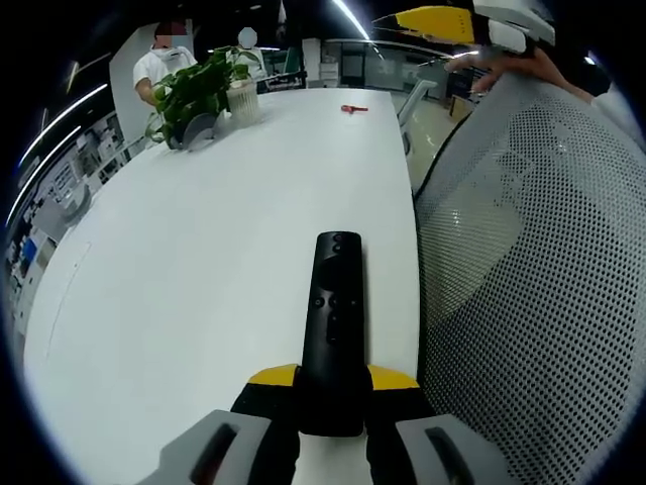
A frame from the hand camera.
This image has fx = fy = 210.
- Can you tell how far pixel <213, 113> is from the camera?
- 15.3 inches
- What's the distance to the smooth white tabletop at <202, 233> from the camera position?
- 8.0 inches
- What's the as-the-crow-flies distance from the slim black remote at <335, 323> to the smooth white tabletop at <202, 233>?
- 7.2 inches
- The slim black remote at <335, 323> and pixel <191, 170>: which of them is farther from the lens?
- Pixel <191, 170>
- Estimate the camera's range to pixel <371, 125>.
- 16.9 inches
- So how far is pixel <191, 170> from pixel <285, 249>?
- 12.4 inches
